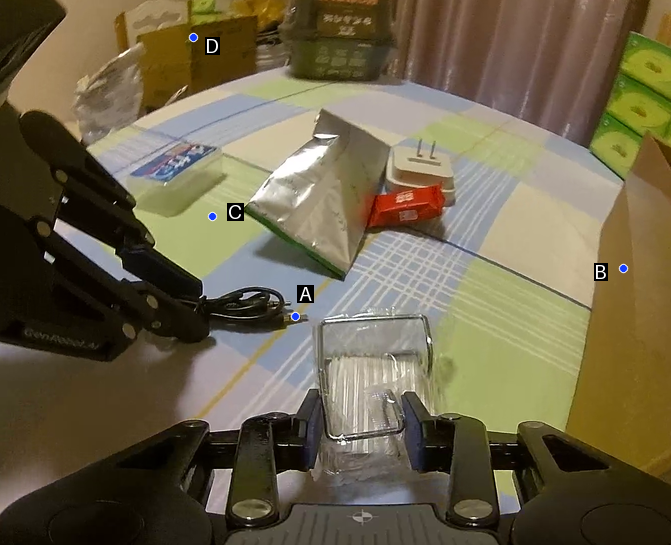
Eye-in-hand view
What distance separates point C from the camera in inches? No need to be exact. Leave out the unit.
12
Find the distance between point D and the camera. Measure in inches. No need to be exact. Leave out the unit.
38
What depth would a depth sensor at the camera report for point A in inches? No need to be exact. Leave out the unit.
9
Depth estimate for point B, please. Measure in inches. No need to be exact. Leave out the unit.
8
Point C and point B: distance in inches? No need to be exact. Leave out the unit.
12
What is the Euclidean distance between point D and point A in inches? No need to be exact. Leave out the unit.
45
